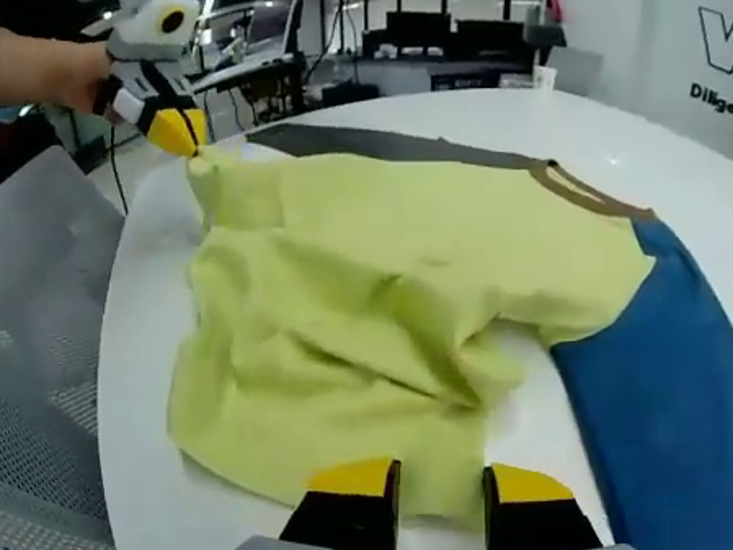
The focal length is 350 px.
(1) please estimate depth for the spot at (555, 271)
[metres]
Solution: 0.188 m.
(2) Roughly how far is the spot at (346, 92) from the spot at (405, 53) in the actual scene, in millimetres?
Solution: 590 mm.
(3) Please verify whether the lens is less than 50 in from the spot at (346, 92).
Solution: No.
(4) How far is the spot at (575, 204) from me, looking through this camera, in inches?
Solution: 9.9 in.
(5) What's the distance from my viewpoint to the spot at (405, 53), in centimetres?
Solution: 245.2 cm.
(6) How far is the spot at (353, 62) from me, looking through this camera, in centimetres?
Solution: 257.0 cm.
